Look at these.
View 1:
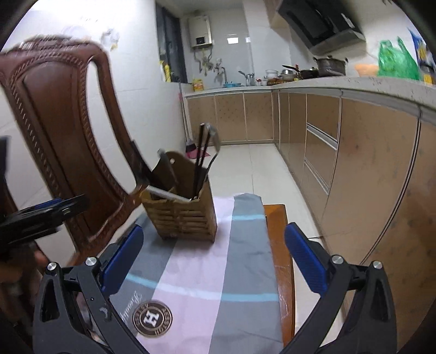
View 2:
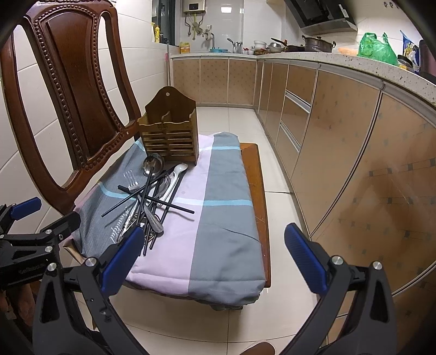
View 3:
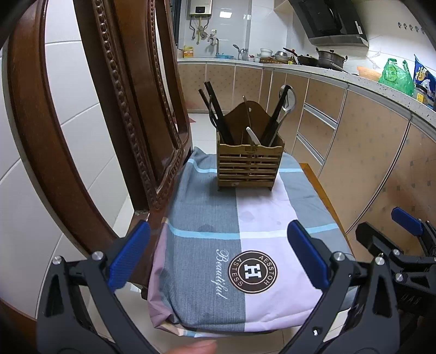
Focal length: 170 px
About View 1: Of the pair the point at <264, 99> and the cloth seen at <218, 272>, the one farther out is the point at <264, 99>.
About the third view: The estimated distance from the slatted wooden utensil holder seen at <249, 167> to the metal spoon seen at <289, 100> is 0.180 m.
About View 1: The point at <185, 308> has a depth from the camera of 0.221 m.
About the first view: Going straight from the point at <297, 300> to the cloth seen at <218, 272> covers 0.522 m.
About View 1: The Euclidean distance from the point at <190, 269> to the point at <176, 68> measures 2.498 m.
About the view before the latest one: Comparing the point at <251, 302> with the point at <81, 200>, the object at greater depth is the point at <81, 200>.
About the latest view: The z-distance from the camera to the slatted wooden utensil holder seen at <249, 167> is 0.363 m.
